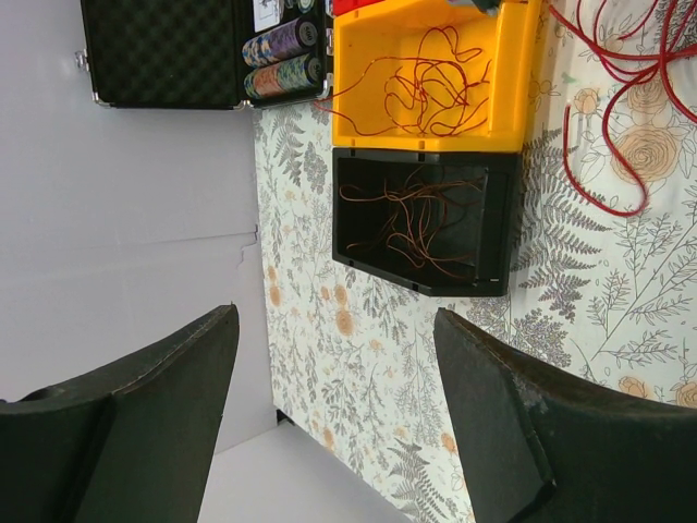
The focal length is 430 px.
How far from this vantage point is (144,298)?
27.09 inches

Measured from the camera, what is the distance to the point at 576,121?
1.050ft

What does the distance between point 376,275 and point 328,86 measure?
24.0 cm

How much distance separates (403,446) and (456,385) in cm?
47.7

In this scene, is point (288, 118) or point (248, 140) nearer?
point (288, 118)

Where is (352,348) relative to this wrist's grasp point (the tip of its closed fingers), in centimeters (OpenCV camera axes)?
(1.9, 9.9, 45.6)

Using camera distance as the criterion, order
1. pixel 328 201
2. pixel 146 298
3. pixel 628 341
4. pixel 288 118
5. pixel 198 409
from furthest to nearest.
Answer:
pixel 146 298, pixel 288 118, pixel 328 201, pixel 628 341, pixel 198 409

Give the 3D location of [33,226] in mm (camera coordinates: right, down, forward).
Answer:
(-427, -55, 587)

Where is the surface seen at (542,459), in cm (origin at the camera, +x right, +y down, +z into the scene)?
(3.4, 3.2, 7.1)

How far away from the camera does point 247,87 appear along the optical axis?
2.062 ft

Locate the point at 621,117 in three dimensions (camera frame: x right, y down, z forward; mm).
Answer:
(198, -104, 297)

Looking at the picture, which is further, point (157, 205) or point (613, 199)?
point (157, 205)

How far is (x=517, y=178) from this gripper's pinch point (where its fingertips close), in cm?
25.3

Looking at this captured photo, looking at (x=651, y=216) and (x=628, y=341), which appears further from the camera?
(x=628, y=341)

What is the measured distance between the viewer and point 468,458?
0.110m

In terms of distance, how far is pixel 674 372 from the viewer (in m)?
0.297

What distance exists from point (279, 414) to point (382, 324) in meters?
0.444

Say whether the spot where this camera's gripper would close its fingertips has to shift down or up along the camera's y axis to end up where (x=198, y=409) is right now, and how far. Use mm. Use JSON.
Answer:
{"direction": "down", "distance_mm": 19}

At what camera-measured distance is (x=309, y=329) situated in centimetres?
69.2

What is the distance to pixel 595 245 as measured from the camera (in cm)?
32.5

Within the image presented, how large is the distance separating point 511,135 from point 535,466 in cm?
30.2

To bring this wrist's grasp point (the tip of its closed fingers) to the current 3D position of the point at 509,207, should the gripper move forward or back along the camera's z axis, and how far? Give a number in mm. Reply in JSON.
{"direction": "forward", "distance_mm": 195}

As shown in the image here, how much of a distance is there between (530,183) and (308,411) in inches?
21.55

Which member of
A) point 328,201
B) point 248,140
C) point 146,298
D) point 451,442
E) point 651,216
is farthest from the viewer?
point 248,140

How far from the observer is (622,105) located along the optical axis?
0.295 metres

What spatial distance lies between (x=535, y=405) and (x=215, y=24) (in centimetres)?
70.5

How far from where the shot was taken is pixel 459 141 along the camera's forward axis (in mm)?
329
